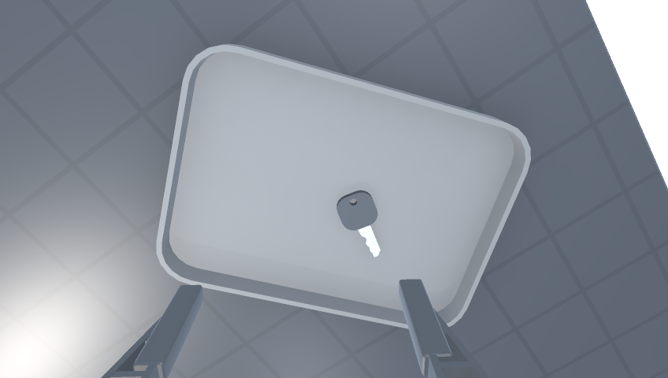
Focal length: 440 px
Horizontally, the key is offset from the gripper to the right.
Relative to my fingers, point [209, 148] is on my left.
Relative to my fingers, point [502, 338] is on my right.
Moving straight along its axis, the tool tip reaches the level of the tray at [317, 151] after 88 mm.
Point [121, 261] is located 143 mm from the end effector's fingertips.
